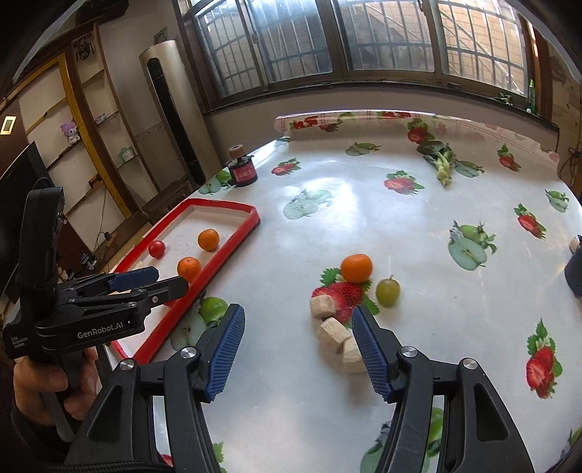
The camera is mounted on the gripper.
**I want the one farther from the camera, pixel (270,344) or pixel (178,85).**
pixel (178,85)

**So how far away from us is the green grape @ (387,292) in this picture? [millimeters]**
204

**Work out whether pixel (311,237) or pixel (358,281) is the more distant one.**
pixel (311,237)

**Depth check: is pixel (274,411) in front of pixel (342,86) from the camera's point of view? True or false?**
true

